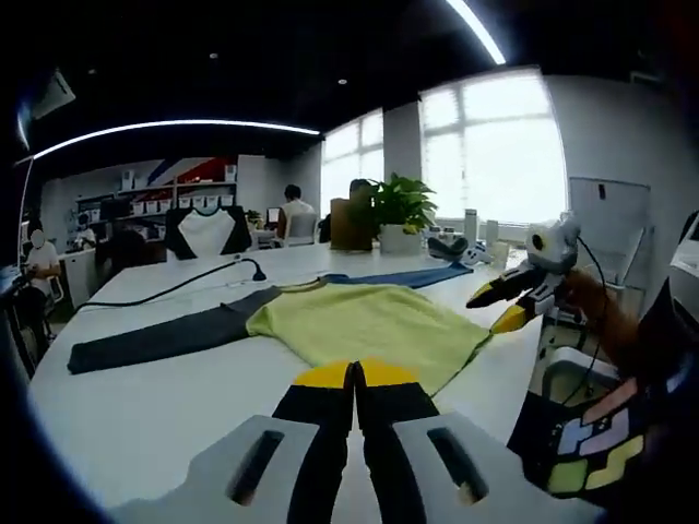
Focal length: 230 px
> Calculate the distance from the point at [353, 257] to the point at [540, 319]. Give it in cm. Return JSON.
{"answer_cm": 72}
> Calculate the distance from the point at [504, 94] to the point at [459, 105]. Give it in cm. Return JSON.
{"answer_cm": 61}
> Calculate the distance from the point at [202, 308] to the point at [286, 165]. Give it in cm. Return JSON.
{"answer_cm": 576}
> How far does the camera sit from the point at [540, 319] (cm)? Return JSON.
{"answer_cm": 29}
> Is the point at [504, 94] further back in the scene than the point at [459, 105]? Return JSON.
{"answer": false}
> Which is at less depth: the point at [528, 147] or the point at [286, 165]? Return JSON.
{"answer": "point at [528, 147]"}
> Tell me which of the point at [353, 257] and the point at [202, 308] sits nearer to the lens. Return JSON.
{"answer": "point at [202, 308]"}
